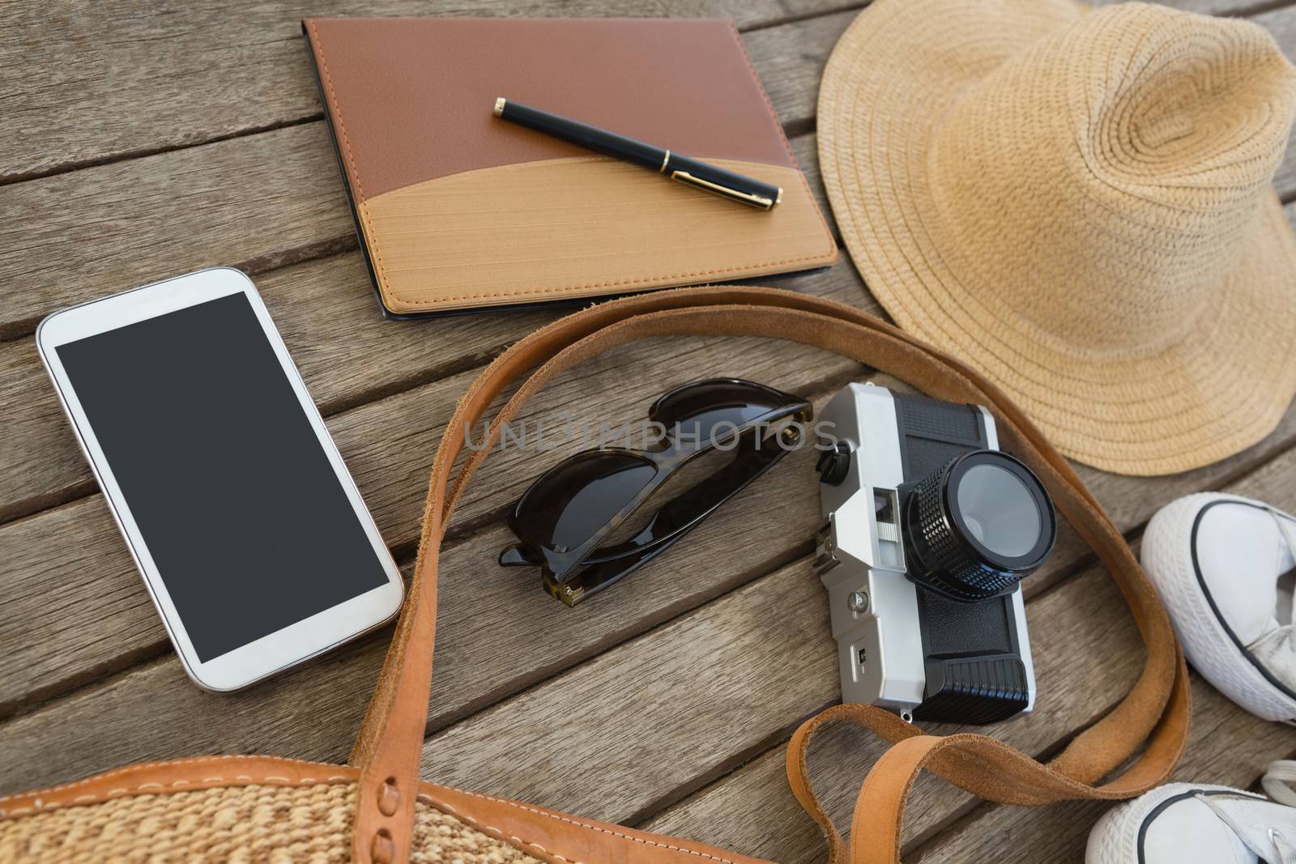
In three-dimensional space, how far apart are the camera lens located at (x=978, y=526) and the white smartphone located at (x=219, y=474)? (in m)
Straight line: 0.270 metres.
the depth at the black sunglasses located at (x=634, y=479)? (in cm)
Roughly 40.2 centimetres from the viewpoint.
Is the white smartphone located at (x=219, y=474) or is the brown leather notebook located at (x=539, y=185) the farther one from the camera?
That's the brown leather notebook.
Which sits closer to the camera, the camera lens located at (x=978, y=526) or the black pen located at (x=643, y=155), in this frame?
The camera lens, I think.
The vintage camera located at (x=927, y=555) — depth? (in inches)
It's about 15.7 inches away.
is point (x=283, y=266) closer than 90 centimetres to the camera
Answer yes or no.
yes
